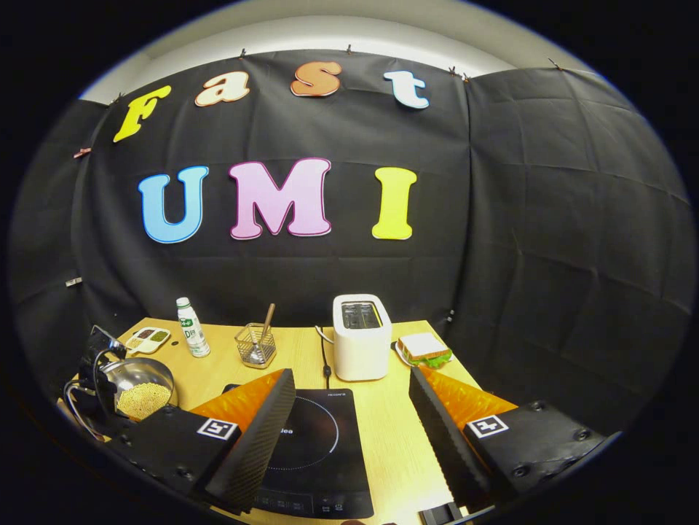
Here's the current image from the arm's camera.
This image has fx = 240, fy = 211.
Of the spot at [329, 382] and the spot at [263, 278], which one is farther from the camera?

The spot at [263, 278].

Let me know the depth of the spot at [194, 395].

0.375 m.

Does the spot at [203, 165] fall at a range of less than 0.3 m from the camera?

No.

Could you work out the distance between the spot at [194, 395] and the spot at [263, 278]?

0.541 m.

